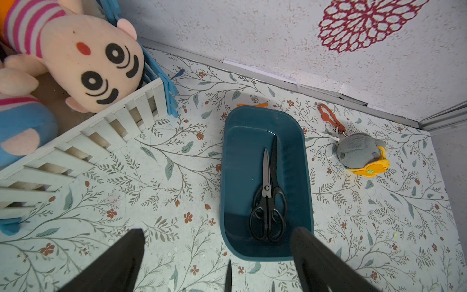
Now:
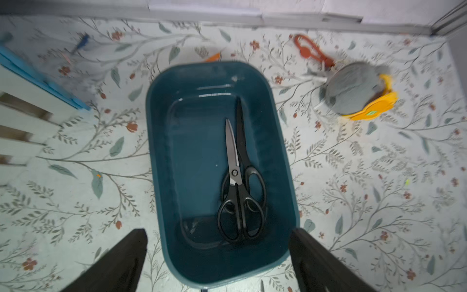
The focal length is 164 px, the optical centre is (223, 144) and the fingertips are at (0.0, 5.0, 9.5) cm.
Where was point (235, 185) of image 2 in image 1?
[265, 197]
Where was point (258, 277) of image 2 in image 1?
[270, 277]
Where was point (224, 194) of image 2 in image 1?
[256, 202]
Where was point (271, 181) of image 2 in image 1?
[292, 202]
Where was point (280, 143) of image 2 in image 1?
[306, 176]
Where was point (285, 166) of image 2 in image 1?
[308, 193]
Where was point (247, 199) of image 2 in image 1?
[274, 210]
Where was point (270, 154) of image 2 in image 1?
[293, 181]
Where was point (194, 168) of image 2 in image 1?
[237, 178]
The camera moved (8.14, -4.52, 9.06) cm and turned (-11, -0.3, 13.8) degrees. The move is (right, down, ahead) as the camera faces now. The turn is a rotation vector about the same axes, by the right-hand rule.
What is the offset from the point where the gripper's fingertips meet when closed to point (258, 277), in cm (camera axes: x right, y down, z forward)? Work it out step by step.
Match in image 1: (270, 277)
Lens distortion: small
Corrected for the turn = (270, 277) rotated by (11, 0.3, -13.8) degrees = (289, 219)
Disparity in y = 219 - 277 = -58 px
Pixels from centre = 219 - 144 = 75 px
Depth = (focal length * move down - pixels from centre * move ahead) / disparity = (164 * (-4.52) - 75 * 9.06) / (-58) = (-741.28 - 679.5) / (-58) = -1420.78 / (-58) = 24.5 cm
Right of the camera ≈ 5.3 cm
Down from the camera ≈ 18.7 cm
Offset = (right, down, depth) - fingertips = (5.3, 18.7, 24.5) - (0.0, 5.0, 9.5) = (5.3, 13.7, 15.0) cm
Is that point where the fingertips would close? no
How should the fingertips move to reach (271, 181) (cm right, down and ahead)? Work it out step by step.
Match in image 1: (292, 202)
Lens distortion: small, but non-square pixels can throw off triangulation
Depth by eye ≈ 25.5 cm
Right of the camera ≈ 7.6 cm
Down from the camera ≈ 5.3 cm
Offset = (right, down, depth) - fingertips = (7.6, 5.3, 25.5) - (0.0, 5.0, 9.5) = (7.6, 0.3, 16.0) cm
Is that point where the fingertips would close? no
